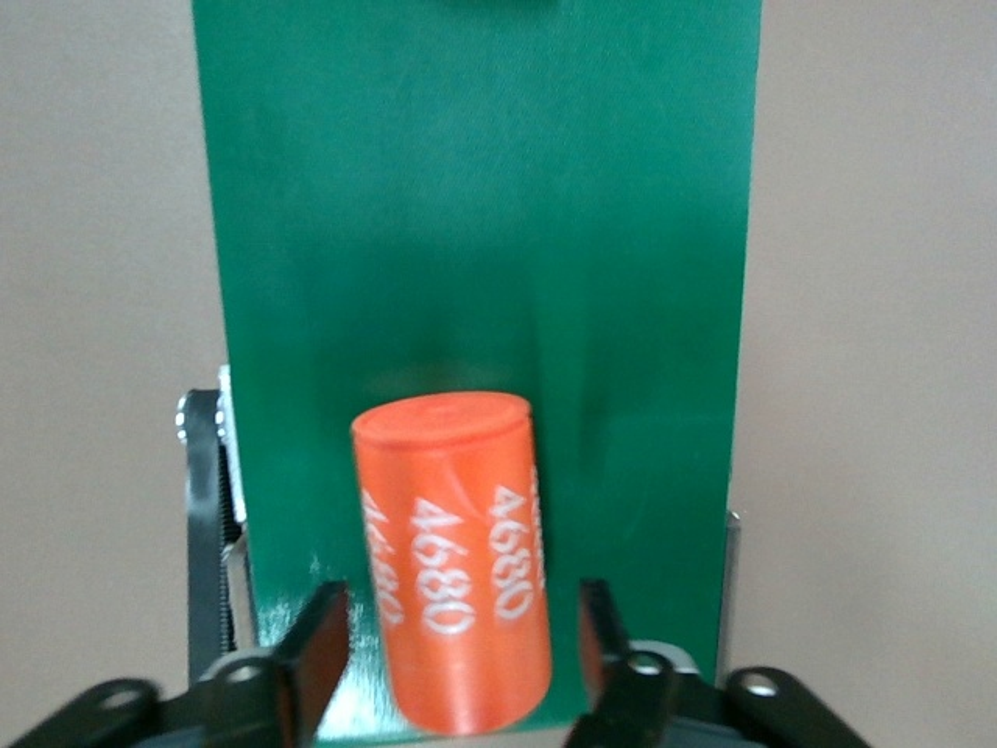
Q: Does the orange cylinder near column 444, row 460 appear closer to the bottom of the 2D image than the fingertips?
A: No.
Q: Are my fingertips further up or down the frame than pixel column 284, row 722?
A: Up.
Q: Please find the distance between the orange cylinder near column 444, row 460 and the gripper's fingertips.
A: Roughly 5.1 cm.
